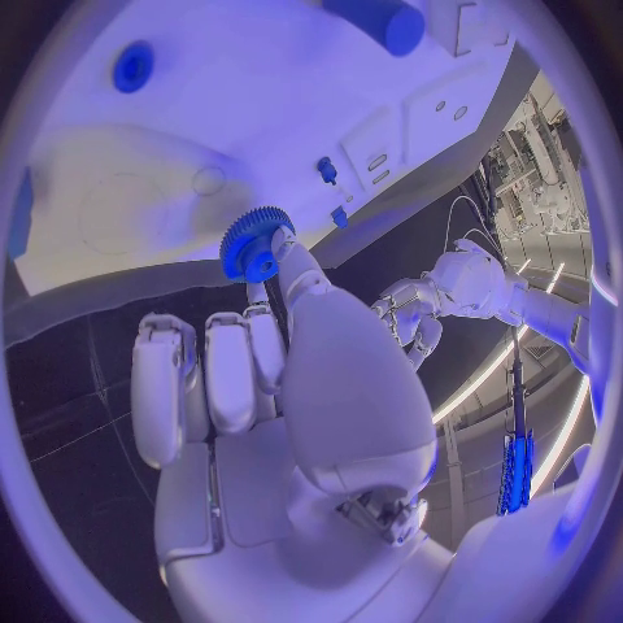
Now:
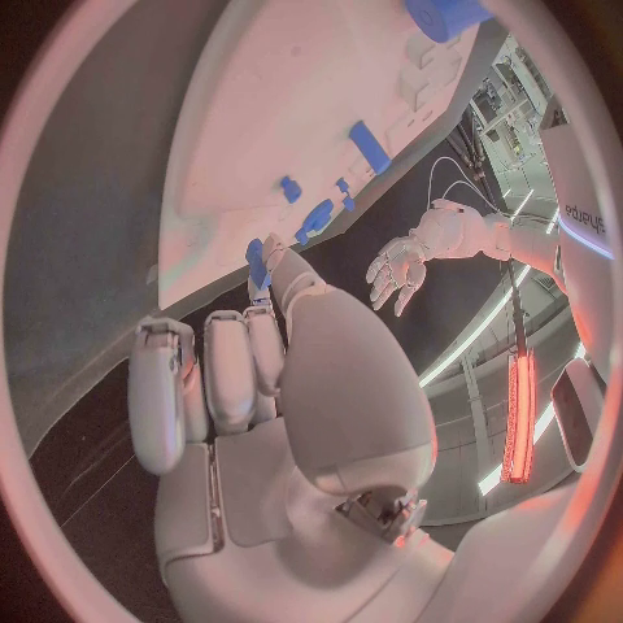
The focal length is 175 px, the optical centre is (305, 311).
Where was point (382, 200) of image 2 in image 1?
[381, 241]
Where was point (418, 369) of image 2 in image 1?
hidden
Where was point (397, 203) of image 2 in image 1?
[398, 247]
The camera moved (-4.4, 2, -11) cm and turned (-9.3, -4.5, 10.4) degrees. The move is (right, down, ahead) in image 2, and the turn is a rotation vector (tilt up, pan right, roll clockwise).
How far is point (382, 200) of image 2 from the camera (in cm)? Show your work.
Match in image 1: (381, 241)
Lens distortion: too large to triangulate
Estimated depth ≈ 67.7 cm
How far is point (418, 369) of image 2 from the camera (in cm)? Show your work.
Match in image 1: hidden, so can't triangulate
Estimated depth ≈ 117.2 cm
